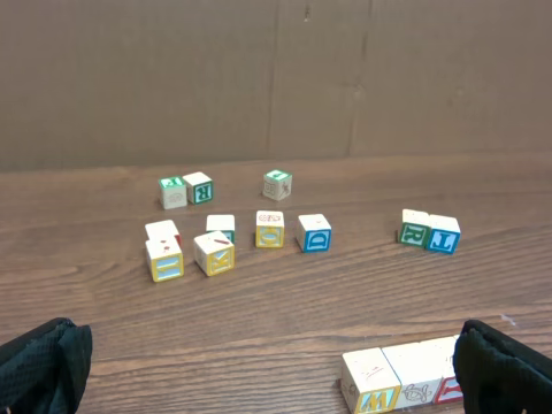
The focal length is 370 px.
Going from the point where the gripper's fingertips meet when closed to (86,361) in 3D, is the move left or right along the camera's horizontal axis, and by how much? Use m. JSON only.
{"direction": "left", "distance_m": 0.044}

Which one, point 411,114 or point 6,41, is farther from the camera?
point 411,114

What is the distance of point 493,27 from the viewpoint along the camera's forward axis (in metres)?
0.629

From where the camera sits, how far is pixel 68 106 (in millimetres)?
549

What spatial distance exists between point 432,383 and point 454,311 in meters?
0.118

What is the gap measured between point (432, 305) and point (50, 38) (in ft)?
1.917

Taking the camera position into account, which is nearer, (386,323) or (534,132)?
(386,323)

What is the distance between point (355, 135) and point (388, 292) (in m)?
0.368

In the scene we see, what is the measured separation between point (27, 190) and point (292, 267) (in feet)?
1.288

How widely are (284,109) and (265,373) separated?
0.443 meters

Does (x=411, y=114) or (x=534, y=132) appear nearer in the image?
(x=411, y=114)

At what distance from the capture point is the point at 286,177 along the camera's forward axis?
0.515 m

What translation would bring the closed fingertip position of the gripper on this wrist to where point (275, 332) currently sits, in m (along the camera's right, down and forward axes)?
(0.005, 0.073, 0.221)

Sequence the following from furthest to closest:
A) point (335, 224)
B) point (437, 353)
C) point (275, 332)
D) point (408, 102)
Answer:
point (408, 102) → point (335, 224) → point (275, 332) → point (437, 353)

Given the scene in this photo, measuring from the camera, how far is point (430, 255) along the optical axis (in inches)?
16.92

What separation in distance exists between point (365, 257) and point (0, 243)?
404 millimetres

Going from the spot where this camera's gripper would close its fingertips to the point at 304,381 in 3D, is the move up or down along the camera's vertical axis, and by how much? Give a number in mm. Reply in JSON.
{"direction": "down", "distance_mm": 96}

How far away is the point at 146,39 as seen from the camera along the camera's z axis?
0.527m

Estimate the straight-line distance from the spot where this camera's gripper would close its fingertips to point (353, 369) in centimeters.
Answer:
18.8

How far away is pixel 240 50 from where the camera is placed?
55.9cm

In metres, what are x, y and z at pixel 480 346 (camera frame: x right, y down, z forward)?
(0.046, 0.031, 0.085)

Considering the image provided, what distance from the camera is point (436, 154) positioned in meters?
0.717

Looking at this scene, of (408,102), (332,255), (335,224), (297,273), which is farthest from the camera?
(408,102)

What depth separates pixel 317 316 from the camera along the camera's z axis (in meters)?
0.336

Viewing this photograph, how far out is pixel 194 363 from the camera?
283 millimetres

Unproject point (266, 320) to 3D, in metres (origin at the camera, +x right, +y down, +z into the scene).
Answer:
(-0.009, 0.099, 0.327)

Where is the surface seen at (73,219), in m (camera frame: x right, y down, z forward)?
(-0.250, 0.015, 0.448)
